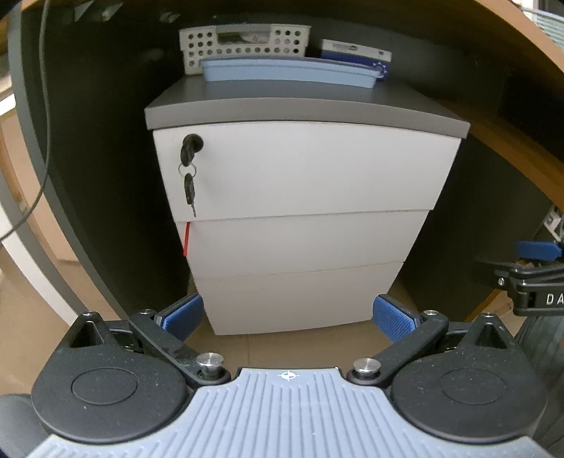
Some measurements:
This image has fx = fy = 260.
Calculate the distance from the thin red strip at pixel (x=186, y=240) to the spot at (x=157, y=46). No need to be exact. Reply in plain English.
The estimated distance from the spot at (x=157, y=46) to the thin red strip at pixel (x=186, y=240) is 41 cm.

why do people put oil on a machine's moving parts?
oil cuts down friction so the parts move smoothly and wear out more slowly.

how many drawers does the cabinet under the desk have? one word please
three

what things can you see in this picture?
i can see a drawer cabinet with keys in its lock, a basket with holes, a blue tray or lid, a small box, a thin red strip, the underside of a desk and parts of a gripper.

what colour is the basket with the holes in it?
the basket is white or cream.

